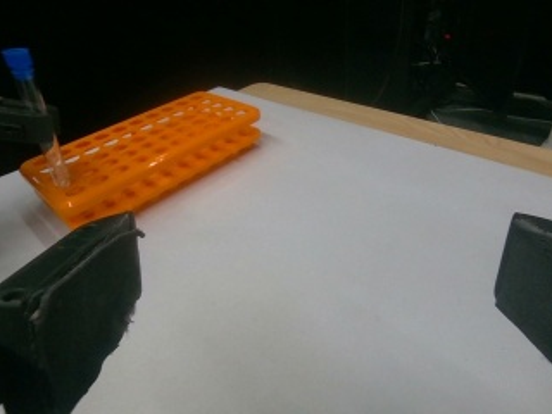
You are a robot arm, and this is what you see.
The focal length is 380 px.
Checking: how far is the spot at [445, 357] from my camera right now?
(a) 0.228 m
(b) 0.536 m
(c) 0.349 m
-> a
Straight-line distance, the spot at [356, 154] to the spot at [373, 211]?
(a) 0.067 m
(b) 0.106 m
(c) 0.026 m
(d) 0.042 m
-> b
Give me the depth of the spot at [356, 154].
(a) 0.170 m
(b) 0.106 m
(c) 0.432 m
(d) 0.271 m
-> c
